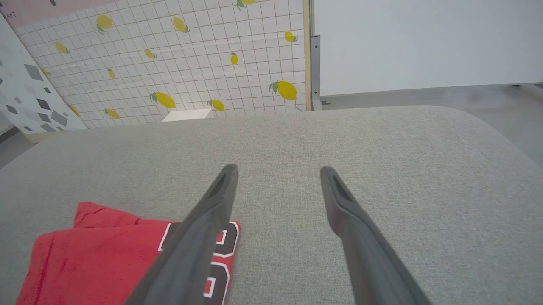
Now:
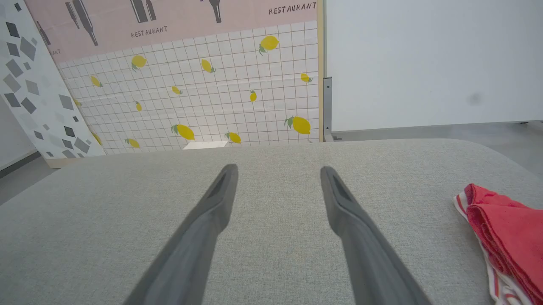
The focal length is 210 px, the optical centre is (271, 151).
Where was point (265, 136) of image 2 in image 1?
[250, 102]
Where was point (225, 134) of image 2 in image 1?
[208, 102]
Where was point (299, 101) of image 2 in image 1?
[284, 63]
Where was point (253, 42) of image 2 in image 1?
out of view
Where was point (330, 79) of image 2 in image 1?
[318, 37]
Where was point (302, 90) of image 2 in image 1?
[287, 51]
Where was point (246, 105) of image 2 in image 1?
[227, 69]
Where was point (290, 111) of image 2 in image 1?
[275, 74]
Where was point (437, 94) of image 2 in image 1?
[430, 53]
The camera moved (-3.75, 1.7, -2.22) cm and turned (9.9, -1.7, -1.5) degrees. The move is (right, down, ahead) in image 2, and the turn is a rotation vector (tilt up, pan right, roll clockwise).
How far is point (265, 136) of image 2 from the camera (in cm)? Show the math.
Same point in image 1: (250, 102)
Lens distortion: small
With the camera's turn undone = (250, 102) rotated by (-9.9, 1.7, 1.5) degrees = (258, 139)
Shift in x = 258 - 265 = -7 px, too small to triangulate
Depth ≈ 103.6 cm
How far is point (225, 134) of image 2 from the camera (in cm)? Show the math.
Same point in image 1: (208, 102)
Lens distortion: small
With the camera's turn undone = (208, 102) rotated by (-9.9, 1.7, 1.5) degrees = (217, 138)
Shift in x = 217 - 225 = -8 px, too small to triangulate
Depth ≈ 106.2 cm
